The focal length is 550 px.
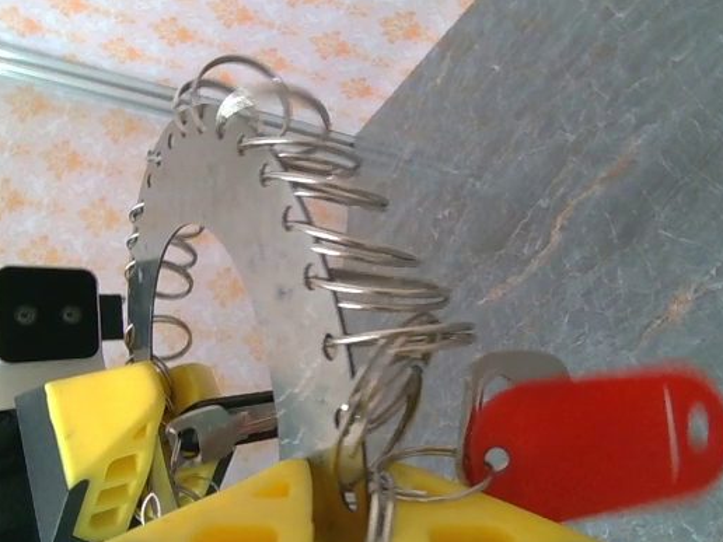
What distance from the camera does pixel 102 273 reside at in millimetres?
747

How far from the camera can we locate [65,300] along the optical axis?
0.236 m

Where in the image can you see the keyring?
(216, 219)

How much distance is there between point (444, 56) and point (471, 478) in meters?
0.586

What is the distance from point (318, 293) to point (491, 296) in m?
0.372

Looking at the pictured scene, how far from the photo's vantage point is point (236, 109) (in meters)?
0.106

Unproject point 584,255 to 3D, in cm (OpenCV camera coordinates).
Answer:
(14.3, -1.0, 35.2)

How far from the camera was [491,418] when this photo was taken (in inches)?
3.29

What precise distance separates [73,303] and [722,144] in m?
0.319

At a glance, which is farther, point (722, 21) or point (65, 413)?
point (722, 21)

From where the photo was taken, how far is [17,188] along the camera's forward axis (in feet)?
2.390

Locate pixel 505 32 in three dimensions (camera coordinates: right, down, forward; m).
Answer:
(0.128, -0.212, 0.491)

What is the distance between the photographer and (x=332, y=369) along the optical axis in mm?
85

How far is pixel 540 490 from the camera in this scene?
0.081 meters

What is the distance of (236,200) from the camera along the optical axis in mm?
106

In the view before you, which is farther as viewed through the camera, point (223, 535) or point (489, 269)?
point (489, 269)

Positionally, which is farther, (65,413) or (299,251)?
(65,413)

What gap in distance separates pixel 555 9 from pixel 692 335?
28.1cm

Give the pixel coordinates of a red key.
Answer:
[594, 440]
